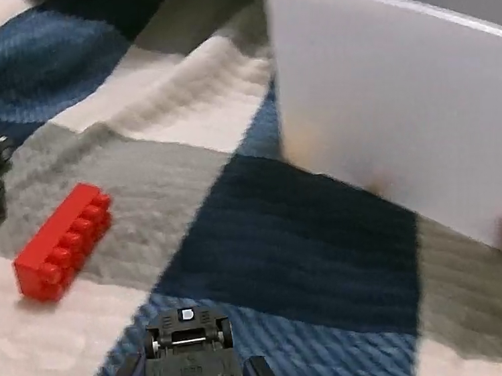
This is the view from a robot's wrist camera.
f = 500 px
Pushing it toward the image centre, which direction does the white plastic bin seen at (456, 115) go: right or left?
left
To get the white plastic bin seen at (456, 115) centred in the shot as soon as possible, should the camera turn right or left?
right
